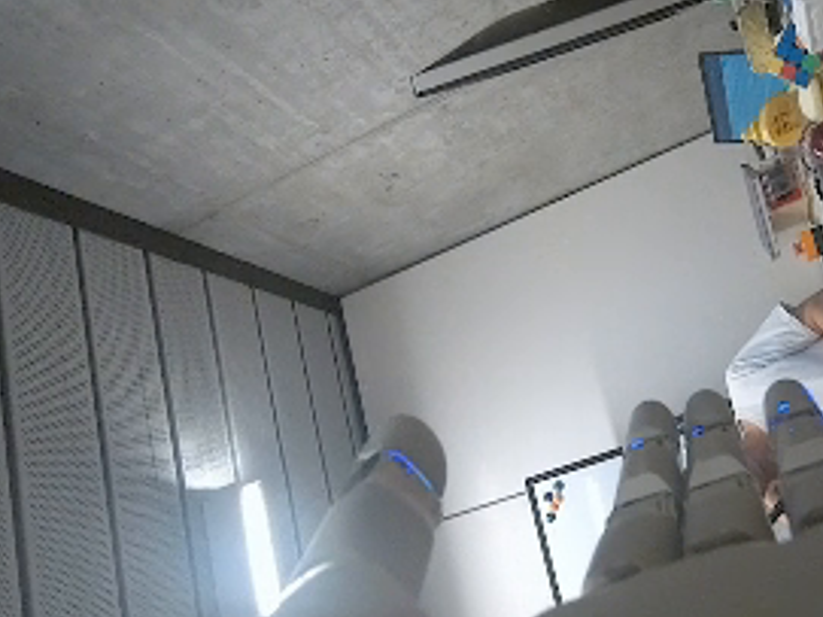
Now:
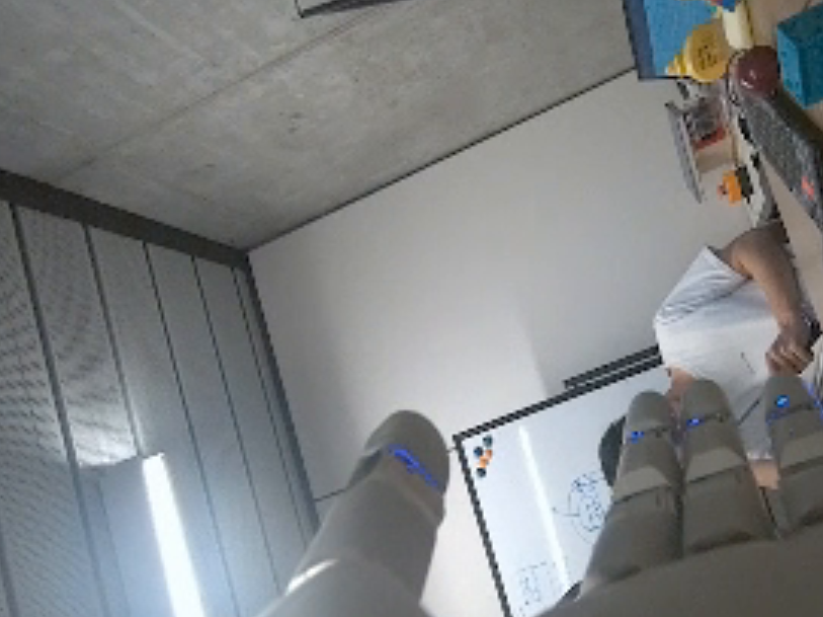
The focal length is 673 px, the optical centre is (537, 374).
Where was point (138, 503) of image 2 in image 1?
[233, 524]
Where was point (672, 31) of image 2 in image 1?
[749, 100]
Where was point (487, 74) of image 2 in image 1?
[569, 137]
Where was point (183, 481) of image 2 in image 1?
[275, 508]
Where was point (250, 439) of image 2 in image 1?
[334, 472]
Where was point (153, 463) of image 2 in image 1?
[250, 490]
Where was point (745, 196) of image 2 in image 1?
[821, 254]
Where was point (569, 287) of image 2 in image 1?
[642, 339]
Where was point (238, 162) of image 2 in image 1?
[339, 216]
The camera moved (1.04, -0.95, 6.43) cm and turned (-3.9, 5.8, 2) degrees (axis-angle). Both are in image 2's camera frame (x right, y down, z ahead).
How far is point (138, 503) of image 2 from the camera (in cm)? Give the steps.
Same point in image 1: (233, 524)
Lens distortion: small, but non-square pixels can throw off triangulation
Depth by eye ≈ 159.7 cm
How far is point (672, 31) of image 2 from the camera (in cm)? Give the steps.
Same point in image 1: (749, 100)
Lens distortion: small, but non-square pixels can throw off triangulation
Depth by eye ≈ 140.7 cm
